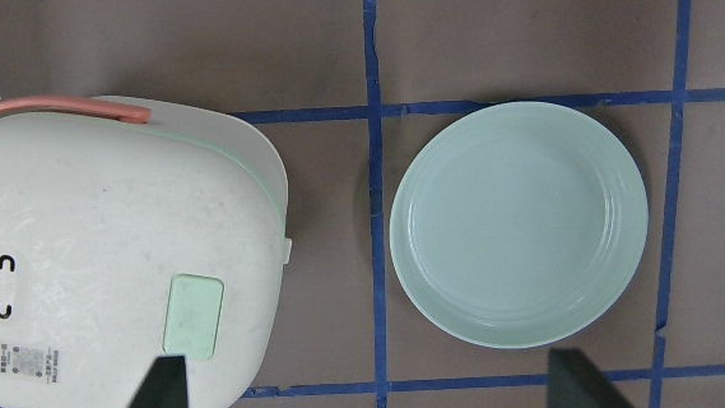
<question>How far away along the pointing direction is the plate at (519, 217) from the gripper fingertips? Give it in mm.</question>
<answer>around 308 mm</answer>
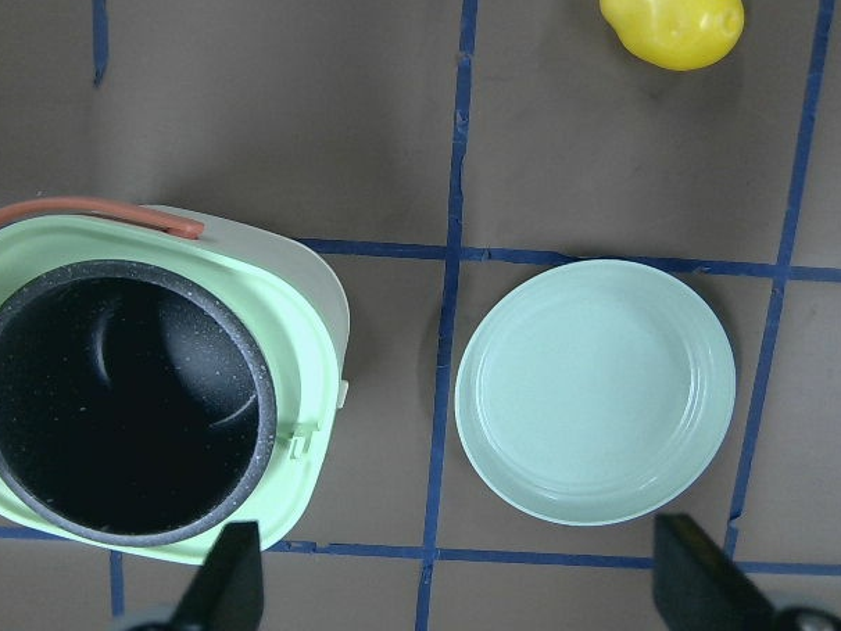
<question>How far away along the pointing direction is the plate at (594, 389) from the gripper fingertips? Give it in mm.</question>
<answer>around 308 mm</answer>
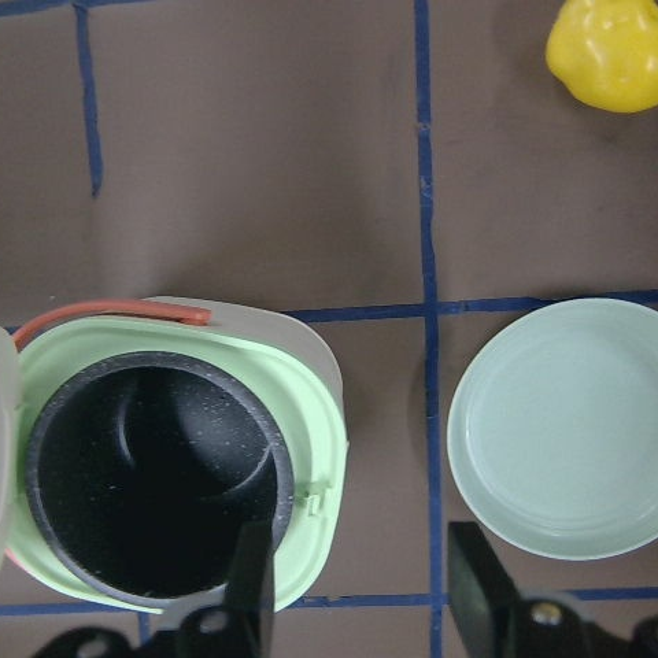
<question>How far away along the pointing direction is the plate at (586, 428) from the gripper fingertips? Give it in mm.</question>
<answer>around 313 mm</answer>
